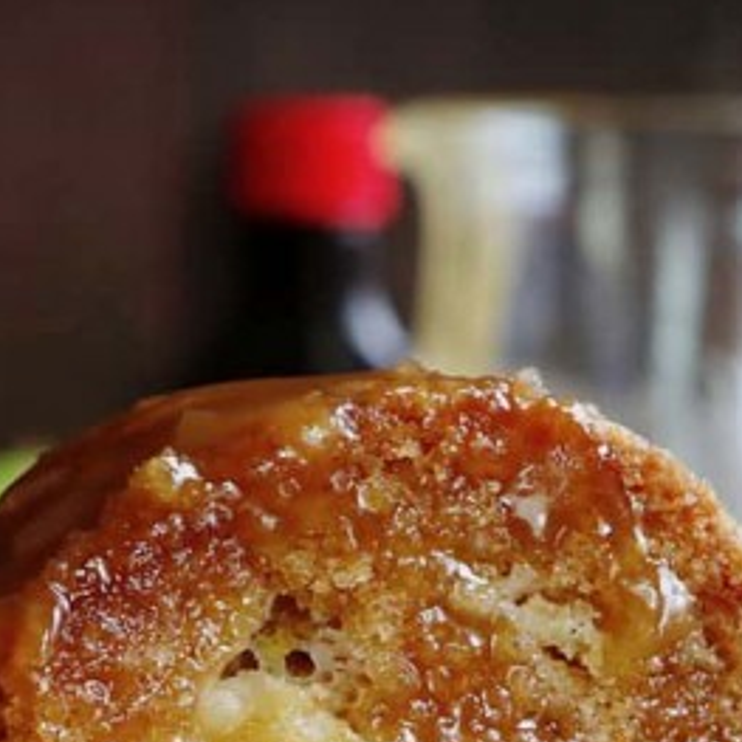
How far is the red bottle cap @ (311, 162) to the bottle with red cap @ (308, 241) (cm)? Number only.
1.8

Is the spot at pixel (435, 624) more distant from the camera than 90 cm?
No

What depth does the camera see the bottle with red cap @ (308, 241) at (cm)? Number only.
94.2

